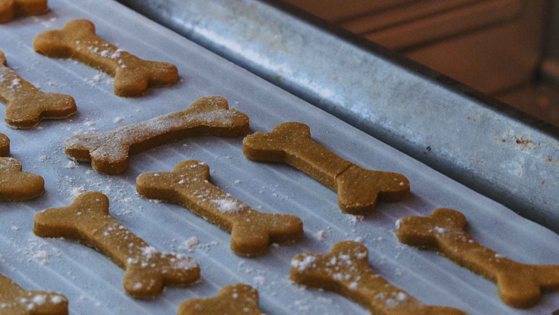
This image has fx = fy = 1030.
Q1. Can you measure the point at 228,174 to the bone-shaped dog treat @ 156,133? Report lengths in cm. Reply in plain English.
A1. In the real scene, the point at 228,174 and the bone-shaped dog treat @ 156,133 are separated by 3.9 centimeters, point to point.

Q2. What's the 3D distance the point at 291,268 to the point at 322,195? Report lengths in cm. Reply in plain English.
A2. The 3D distance between the point at 291,268 and the point at 322,195 comes to 5.0 centimeters.

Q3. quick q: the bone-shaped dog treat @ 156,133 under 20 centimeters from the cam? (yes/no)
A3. no

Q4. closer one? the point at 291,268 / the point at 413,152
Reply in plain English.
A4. In the comparison between the point at 291,268 and the point at 413,152, the closer to the camera is the point at 291,268.

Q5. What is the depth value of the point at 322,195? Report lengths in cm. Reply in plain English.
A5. Along the camera's viewing axis, the point at 322,195 is 41.9 centimeters out.

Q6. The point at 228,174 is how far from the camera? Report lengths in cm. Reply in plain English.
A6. The point at 228,174 lies at roughly 43.0 centimeters from the camera.

